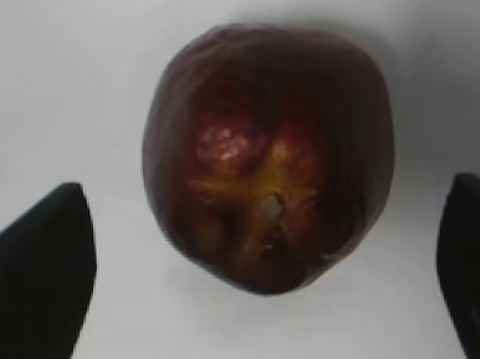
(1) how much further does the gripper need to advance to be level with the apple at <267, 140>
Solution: 0.010 meters
